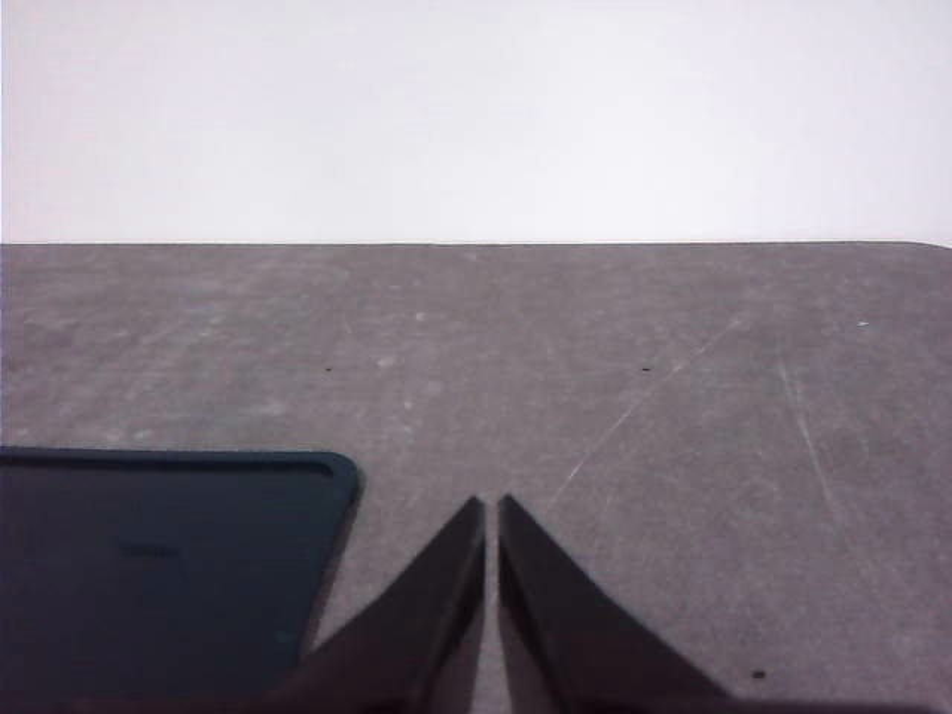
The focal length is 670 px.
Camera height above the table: 9 inches
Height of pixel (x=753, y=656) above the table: 0 inches
